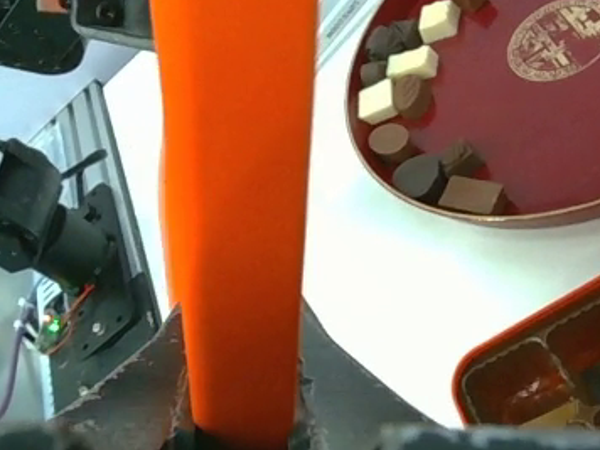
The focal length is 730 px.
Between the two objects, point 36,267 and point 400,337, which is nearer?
point 400,337

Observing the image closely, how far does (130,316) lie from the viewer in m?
0.594

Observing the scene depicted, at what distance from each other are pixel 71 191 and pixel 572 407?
584 mm

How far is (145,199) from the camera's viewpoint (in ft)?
2.248

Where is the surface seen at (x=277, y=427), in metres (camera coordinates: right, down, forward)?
(-0.002, 0.021, 0.076)

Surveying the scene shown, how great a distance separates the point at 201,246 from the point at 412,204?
1.427 feet

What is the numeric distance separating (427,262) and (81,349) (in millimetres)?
314

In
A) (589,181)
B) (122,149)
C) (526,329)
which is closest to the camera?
(526,329)

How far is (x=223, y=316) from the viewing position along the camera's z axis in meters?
0.071

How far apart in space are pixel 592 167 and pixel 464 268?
0.302 feet

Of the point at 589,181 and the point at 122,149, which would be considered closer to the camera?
the point at 589,181

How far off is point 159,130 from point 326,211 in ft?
0.889

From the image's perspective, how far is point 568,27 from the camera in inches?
19.06

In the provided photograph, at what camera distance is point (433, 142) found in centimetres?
50.2

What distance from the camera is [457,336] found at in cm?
42.5

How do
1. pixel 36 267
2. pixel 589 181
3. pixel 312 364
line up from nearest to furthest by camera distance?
pixel 312 364 < pixel 589 181 < pixel 36 267

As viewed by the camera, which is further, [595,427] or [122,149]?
[122,149]

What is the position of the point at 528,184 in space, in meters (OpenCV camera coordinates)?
(0.135, -0.024, 0.442)

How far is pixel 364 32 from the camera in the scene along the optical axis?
0.576m

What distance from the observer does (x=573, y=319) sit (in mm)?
340

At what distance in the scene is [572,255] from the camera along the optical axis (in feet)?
1.341

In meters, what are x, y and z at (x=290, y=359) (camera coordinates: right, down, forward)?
(-0.001, 0.014, 0.075)

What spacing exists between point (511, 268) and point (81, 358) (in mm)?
364
